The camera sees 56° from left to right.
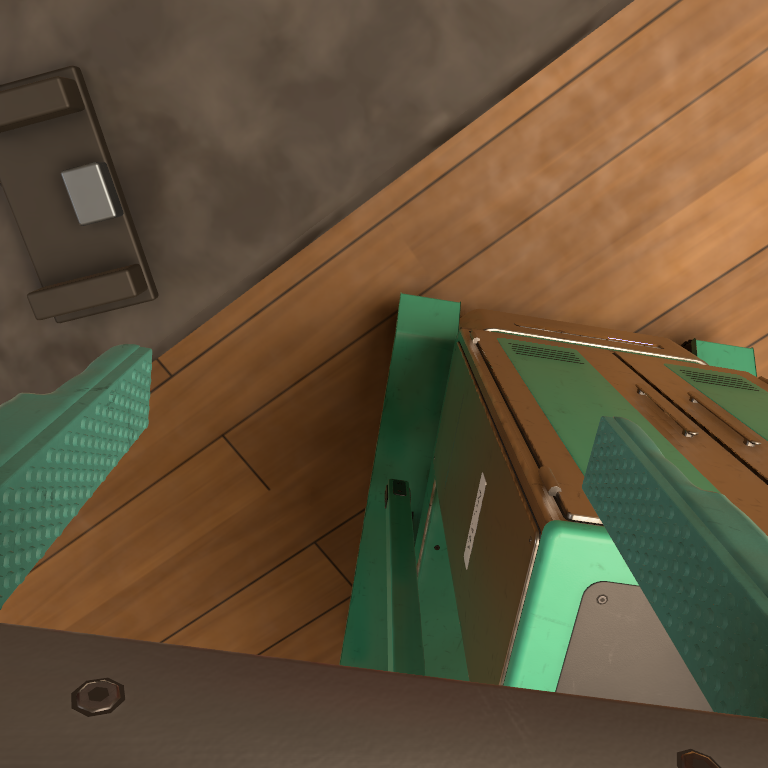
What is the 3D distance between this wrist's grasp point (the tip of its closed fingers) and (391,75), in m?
0.25

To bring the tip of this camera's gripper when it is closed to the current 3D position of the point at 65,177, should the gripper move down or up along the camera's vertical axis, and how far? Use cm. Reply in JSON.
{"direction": "up", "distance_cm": 12.1}

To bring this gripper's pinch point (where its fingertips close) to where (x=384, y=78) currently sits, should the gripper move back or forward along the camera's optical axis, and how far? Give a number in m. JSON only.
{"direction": "forward", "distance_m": 0.182}

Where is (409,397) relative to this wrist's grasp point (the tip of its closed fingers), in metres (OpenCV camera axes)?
(0.040, 0.009, 0.849)

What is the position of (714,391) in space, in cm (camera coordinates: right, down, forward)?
(36.5, 0.8, 79.1)

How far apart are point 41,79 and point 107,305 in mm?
124

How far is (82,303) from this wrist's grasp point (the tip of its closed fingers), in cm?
25.5

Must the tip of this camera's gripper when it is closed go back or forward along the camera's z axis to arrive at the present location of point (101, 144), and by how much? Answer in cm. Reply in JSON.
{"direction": "forward", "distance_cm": 18.3}

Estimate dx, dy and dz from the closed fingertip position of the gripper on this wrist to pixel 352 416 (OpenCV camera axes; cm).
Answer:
(-5.1, 4.5, 101.4)

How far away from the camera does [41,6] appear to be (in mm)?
378

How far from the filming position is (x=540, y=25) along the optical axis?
1.252 ft

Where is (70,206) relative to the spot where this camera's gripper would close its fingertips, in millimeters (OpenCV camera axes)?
(-173, -110, 193)

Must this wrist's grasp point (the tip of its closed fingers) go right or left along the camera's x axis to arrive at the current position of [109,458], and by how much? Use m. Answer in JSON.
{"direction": "left", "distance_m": 0.064}

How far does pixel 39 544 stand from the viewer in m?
0.14

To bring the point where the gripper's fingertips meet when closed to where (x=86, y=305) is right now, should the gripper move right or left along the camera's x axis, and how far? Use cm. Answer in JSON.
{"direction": "left", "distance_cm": 16.2}

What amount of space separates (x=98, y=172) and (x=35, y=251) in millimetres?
65

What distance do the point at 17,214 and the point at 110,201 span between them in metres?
0.06

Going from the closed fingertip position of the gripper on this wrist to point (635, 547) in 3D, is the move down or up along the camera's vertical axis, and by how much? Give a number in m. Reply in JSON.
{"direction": "down", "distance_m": 0.029}

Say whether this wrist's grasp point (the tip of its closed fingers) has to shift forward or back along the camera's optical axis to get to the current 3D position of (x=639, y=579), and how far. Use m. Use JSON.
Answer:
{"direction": "back", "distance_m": 0.041}

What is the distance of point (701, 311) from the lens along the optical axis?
1.17 m
